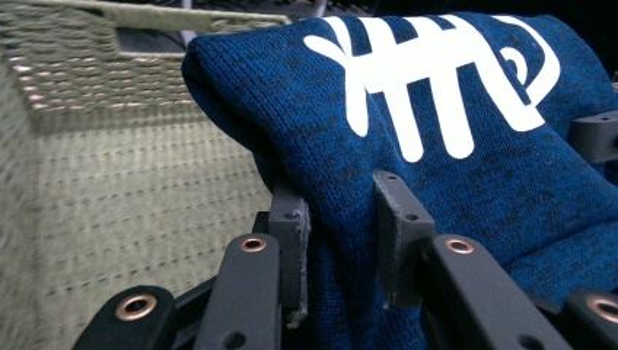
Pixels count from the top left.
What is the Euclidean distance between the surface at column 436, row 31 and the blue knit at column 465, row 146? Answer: Somewhere around 5.8cm.
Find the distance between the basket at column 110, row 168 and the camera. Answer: About 30.1cm.
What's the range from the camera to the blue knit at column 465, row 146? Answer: Its depth is about 13.2cm.
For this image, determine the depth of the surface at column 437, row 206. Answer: Roughly 12.1cm.
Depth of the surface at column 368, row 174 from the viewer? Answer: Somewhere near 9.3cm.
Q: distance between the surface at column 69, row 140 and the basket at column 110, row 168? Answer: It comes to 5.1cm.
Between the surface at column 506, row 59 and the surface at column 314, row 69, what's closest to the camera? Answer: The surface at column 314, row 69 is closer to the camera.
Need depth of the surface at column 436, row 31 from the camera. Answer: 14.8cm, roughly.
